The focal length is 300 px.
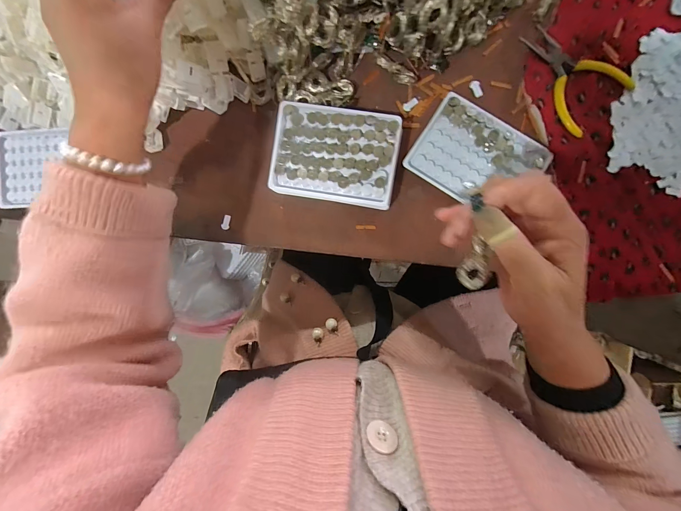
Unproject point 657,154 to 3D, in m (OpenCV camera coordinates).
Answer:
(0.323, -0.103, 0.307)

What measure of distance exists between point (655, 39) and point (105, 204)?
537 mm

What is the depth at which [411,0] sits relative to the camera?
284 mm

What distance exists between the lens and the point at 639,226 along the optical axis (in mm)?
313

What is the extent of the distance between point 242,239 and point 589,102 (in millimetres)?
402

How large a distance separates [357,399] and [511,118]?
0.329m

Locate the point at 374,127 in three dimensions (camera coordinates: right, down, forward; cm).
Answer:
(3.5, -13.4, 31.5)

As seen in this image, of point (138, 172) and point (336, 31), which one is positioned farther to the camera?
point (336, 31)

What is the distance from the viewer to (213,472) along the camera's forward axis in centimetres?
18.7

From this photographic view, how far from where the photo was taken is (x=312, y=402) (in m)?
0.242

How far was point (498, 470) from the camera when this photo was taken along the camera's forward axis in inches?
8.22

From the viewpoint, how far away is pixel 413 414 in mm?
228

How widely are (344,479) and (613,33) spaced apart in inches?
18.97

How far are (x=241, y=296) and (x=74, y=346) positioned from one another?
0.716 metres

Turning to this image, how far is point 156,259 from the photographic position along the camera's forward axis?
275mm

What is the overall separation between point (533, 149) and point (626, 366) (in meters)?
0.940

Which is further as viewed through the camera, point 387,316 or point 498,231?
point 387,316

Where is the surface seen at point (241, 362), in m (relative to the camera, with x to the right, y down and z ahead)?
(-0.170, 0.183, 0.516)

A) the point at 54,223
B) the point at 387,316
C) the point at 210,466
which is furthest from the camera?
the point at 387,316

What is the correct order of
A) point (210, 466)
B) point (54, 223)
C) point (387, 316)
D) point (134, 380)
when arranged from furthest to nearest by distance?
point (387, 316), point (134, 380), point (54, 223), point (210, 466)

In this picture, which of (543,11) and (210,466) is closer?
(210,466)

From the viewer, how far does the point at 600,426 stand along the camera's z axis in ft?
0.846

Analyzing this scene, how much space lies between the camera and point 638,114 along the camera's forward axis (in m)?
0.308
